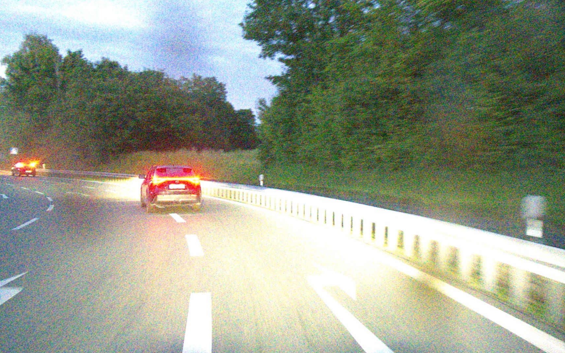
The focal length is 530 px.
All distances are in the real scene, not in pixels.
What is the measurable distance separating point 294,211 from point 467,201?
9.69 metres

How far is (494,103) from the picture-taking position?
1252cm

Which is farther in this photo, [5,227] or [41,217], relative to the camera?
[41,217]

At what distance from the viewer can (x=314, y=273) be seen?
26.0ft

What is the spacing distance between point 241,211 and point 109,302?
12.4 m

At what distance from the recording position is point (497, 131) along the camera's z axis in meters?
12.8

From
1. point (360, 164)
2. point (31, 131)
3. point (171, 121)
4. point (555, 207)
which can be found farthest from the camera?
point (31, 131)

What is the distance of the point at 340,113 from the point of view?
21018mm

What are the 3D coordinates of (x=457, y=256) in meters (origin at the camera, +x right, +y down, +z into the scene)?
(2.97, 1.29, 8.92)

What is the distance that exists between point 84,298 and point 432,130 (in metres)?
11.3

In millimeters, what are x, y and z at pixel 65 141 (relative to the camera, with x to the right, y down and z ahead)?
(-25135, -3835, 61613)

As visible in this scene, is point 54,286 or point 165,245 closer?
point 54,286

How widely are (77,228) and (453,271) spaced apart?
10139mm

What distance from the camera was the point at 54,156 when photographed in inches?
2798

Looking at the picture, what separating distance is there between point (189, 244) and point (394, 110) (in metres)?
8.95

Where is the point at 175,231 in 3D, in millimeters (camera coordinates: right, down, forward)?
(-2649, 1307, 13192)

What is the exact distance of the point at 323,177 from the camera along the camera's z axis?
21.6 meters

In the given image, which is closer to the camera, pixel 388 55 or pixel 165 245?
pixel 165 245

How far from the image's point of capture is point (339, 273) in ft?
25.7

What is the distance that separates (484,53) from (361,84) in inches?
256

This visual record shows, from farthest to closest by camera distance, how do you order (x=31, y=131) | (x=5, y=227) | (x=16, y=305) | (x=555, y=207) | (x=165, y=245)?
(x=31, y=131) → (x=5, y=227) → (x=165, y=245) → (x=555, y=207) → (x=16, y=305)

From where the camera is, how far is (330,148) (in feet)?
71.3

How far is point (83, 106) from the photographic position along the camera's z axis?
2287 inches
